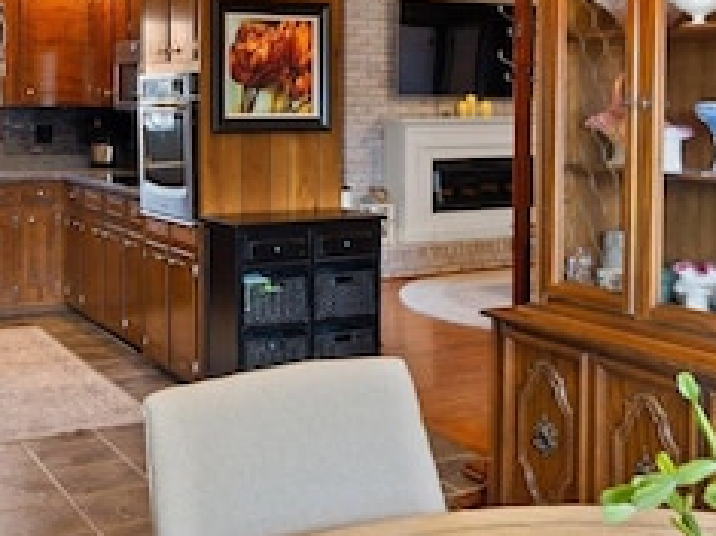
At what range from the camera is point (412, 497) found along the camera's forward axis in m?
1.86

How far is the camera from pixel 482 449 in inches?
176

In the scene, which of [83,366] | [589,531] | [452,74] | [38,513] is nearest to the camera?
[589,531]

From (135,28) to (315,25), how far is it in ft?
6.08

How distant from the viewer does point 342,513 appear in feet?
5.85

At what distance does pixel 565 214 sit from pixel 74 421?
8.28 feet

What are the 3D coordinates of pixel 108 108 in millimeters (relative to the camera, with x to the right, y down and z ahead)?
(-1744, -1122, 7435)

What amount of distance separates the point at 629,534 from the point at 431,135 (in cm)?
703

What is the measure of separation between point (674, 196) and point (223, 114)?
2.61 meters

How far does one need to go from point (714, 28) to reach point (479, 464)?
1943mm

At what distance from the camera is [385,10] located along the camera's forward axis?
855 cm

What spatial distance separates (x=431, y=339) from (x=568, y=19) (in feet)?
11.2

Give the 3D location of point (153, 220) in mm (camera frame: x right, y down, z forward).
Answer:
(-1047, -252, 5545)

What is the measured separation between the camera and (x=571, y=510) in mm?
1764

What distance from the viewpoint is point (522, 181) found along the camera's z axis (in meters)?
5.12

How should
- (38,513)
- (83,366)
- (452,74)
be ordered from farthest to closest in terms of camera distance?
1. (452,74)
2. (83,366)
3. (38,513)

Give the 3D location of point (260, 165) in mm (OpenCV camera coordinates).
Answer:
(-469, -498, 5172)

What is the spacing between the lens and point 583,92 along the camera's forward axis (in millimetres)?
3205

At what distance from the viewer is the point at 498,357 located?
3.41m

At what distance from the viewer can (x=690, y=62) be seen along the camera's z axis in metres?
2.89

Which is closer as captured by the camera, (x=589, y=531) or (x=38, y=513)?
(x=589, y=531)

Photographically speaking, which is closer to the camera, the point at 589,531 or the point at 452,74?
the point at 589,531
